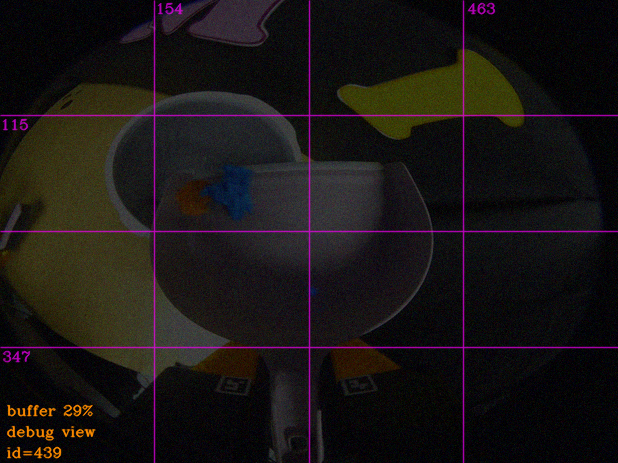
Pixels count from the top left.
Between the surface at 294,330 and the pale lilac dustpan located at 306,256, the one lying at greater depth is the pale lilac dustpan located at 306,256.
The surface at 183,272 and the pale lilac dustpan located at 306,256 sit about 4 in from each other.
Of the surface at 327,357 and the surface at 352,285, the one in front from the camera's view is the surface at 327,357.
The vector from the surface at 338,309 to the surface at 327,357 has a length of 2 in.
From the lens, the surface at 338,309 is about 6 in away.
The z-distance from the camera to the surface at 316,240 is 6 in.
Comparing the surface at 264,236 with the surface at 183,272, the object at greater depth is the surface at 264,236.
